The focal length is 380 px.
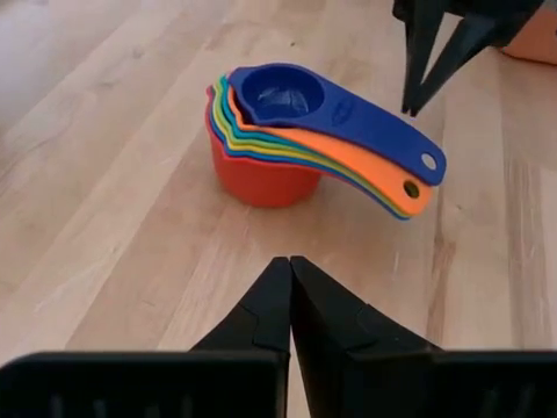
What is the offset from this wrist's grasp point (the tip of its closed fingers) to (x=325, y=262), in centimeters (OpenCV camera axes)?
(2.6, 1.4, 12.9)

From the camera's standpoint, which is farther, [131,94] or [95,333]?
[131,94]

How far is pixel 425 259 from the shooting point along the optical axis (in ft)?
0.811

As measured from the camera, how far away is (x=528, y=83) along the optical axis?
375 mm

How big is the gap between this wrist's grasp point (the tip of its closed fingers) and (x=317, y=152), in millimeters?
109

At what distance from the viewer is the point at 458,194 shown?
28.2 centimetres

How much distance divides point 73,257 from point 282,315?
20.1cm

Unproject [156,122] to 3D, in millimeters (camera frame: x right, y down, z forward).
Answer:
(-100, -71, 301)

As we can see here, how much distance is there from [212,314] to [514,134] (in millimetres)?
290

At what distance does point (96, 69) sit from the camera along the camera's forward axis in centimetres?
33.6

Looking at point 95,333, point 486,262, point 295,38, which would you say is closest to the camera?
point 95,333

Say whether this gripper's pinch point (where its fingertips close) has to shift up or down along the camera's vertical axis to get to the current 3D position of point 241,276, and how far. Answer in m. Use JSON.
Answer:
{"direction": "down", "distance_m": 0.021}

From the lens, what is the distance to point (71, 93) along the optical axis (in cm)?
31.4

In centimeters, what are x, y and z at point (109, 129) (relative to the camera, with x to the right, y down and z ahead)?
(-13.5, -6.4, 29.2)

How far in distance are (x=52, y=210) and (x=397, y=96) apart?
297 mm

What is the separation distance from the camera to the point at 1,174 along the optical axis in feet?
0.843

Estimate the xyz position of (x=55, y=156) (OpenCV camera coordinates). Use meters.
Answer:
(-0.168, -0.040, 0.272)

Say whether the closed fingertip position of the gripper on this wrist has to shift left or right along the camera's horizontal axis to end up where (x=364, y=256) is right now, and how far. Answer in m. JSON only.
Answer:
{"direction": "right", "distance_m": 0.052}

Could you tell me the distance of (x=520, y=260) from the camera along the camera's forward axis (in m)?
0.253

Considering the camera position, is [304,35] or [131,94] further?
[304,35]

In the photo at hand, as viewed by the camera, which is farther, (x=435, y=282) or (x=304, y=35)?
(x=304, y=35)

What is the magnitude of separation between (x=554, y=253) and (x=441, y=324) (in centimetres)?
10.3

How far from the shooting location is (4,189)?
9.84 inches

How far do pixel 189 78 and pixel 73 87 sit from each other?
4.00 inches

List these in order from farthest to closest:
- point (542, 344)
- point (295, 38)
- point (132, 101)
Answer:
point (295, 38) > point (132, 101) > point (542, 344)

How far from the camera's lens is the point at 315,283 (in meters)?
0.086

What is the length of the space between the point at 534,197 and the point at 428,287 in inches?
4.85
